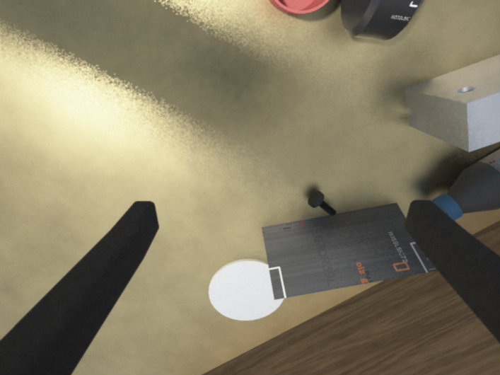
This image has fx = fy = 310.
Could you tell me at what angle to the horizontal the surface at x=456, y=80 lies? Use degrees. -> 90
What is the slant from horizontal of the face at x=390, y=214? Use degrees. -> 69
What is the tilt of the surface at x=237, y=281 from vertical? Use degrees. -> 90
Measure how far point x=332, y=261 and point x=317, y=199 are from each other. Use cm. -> 7
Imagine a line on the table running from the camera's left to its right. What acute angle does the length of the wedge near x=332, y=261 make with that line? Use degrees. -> 10
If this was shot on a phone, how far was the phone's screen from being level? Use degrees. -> 24
